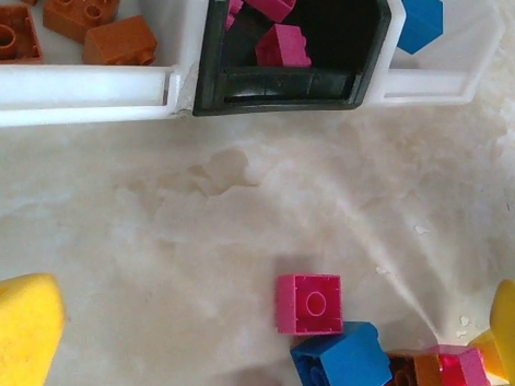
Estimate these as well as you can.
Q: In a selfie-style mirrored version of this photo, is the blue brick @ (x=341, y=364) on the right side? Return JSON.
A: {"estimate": "no"}
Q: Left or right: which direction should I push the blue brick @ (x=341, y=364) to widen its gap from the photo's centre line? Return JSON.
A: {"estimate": "right"}
